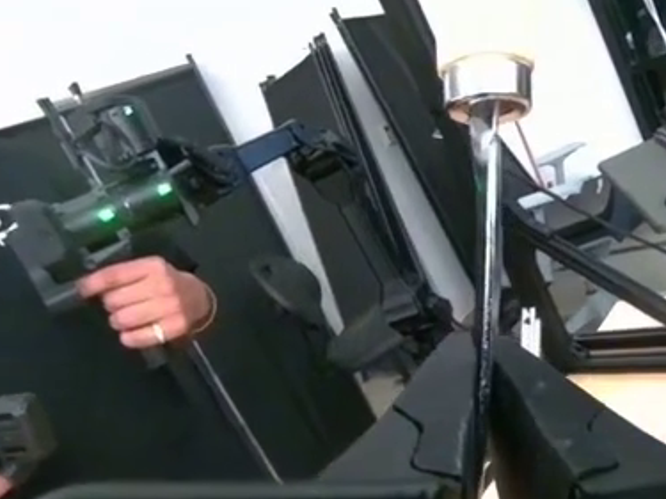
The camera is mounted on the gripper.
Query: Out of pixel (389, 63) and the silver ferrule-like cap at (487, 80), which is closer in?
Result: the silver ferrule-like cap at (487, 80)
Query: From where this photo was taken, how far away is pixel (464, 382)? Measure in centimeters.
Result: 8.0 cm
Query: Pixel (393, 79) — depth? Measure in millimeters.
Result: 2958 mm
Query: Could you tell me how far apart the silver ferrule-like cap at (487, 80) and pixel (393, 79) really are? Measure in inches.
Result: 118.0 in
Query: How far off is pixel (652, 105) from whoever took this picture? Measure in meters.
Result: 3.081 m
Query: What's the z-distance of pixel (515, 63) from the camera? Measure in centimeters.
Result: 9.8 cm
